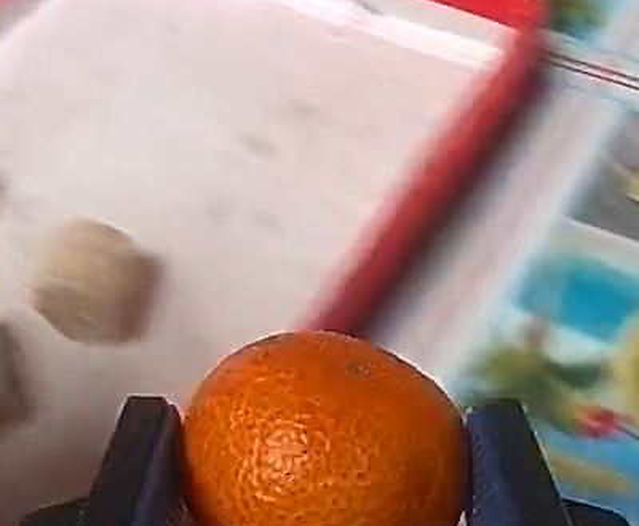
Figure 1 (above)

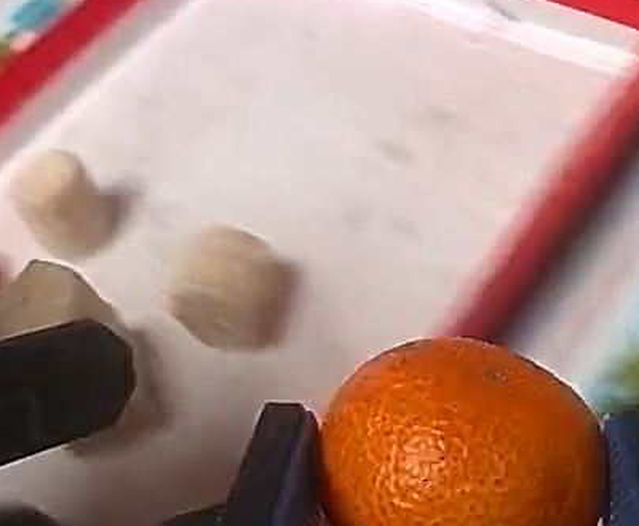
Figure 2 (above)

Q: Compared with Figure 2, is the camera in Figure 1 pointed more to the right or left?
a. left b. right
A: b. right
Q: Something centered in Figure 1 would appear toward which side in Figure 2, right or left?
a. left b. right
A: b. right
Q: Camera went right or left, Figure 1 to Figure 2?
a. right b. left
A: b. left
